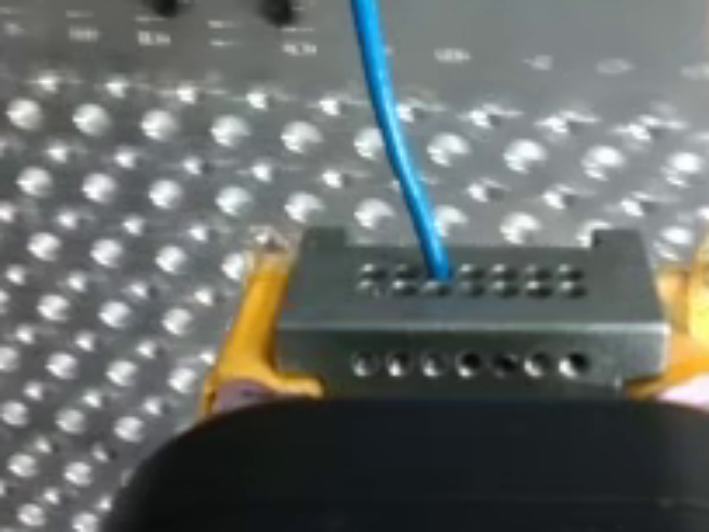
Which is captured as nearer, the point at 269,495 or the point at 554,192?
the point at 269,495

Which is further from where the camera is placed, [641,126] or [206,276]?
[206,276]

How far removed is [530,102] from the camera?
0.255 metres

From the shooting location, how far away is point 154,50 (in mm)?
281

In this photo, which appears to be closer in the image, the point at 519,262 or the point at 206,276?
the point at 519,262

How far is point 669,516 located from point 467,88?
0.639 ft

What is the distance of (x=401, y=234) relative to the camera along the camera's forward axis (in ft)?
0.927

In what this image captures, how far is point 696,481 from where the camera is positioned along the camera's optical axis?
0.253 feet

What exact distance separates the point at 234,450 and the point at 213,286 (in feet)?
0.738

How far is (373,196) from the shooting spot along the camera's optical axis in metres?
0.279

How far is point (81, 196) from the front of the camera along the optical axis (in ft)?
1.009

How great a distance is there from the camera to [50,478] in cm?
35.9

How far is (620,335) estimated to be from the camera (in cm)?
11.1

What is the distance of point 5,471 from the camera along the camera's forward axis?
36.3cm

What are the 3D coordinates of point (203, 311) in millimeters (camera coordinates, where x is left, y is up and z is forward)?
(44, -13, 312)

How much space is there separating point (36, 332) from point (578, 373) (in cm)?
25.2

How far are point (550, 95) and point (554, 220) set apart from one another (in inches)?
1.32

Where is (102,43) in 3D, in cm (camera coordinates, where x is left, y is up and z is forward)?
(6.6, 5.9, 28.4)

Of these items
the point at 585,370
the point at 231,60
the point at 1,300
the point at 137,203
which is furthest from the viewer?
the point at 1,300

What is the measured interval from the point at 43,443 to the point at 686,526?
0.309m

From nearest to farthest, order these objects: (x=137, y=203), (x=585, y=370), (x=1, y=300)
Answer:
(x=585, y=370)
(x=137, y=203)
(x=1, y=300)

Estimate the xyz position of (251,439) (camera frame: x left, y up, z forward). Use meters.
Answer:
(0.008, -0.014, 0.086)

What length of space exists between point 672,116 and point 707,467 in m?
0.182
